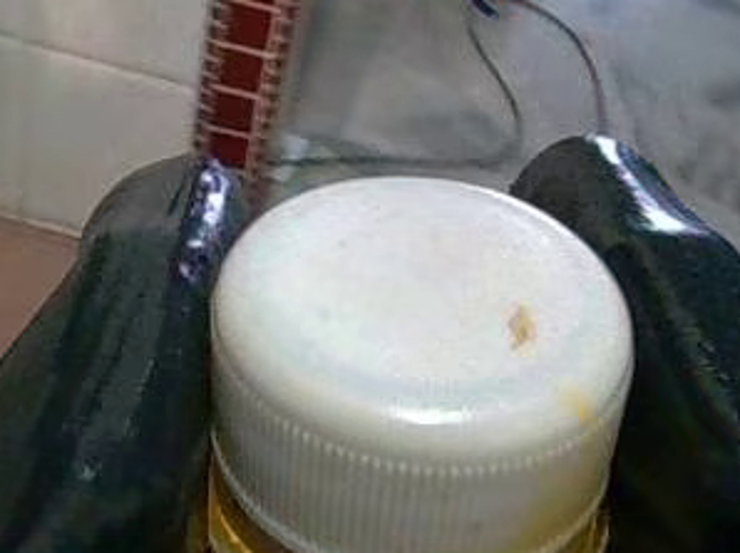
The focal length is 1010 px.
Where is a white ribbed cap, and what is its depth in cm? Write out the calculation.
Location: (425, 338)
Opposite edges: (214, 384), (627, 384)
Span in pixels = 627 - 214 = 413 px
Actual span: about 2.7 cm
Distance = focal length * actual span / span in pixels = 1010 * 2.7 / 413 = 6.6 cm
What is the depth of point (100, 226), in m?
0.077
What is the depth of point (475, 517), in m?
0.061
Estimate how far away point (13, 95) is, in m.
0.998
